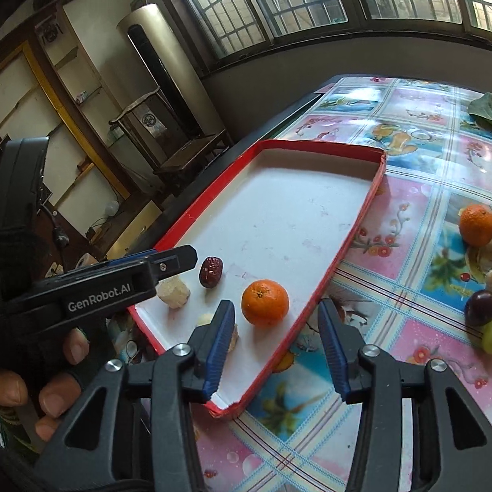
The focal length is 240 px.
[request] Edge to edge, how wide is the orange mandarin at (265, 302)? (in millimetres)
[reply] 36
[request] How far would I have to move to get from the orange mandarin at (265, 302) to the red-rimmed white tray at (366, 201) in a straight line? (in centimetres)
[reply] 11.8
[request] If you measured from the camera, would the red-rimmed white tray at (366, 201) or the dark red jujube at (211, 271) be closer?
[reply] red-rimmed white tray
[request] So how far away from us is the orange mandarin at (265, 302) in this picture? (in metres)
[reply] 0.163
